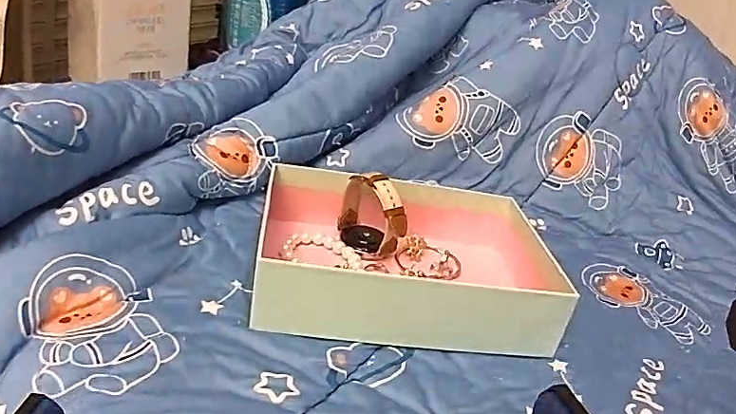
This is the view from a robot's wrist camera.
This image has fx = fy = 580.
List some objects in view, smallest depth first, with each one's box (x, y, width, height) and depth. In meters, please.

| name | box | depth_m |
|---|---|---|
| green pink box | [250, 164, 328, 193] | 0.325 |
| brown wristwatch | [337, 173, 70, 86] | 0.436 |

